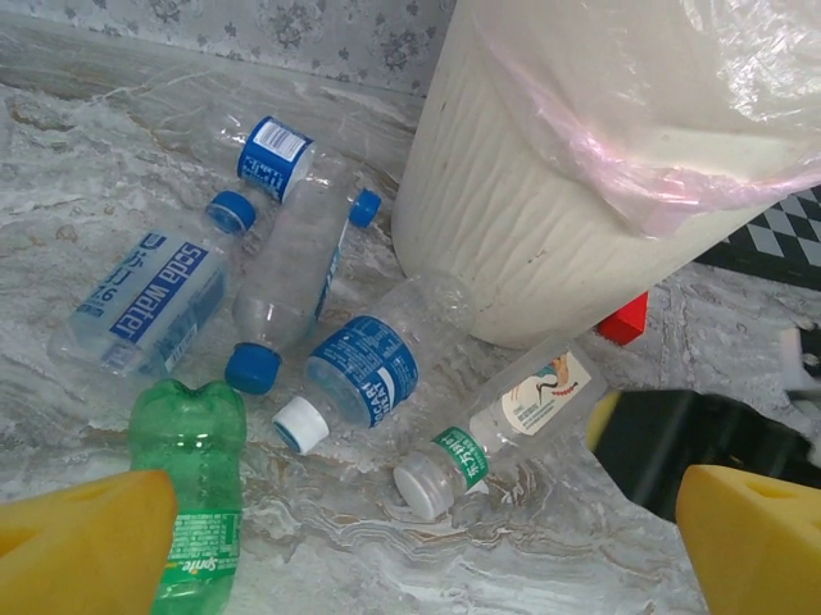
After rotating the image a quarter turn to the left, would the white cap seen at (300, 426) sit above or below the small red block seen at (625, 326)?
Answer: Below.
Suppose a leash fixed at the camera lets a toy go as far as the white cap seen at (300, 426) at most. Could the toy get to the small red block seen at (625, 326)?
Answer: No.
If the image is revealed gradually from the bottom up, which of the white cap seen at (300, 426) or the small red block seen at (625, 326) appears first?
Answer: The white cap.
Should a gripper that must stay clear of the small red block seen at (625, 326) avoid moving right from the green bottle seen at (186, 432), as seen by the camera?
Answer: Yes.
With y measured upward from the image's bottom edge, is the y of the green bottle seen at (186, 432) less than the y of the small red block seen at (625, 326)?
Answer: Yes.
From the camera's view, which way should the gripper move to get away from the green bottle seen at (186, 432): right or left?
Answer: Right.
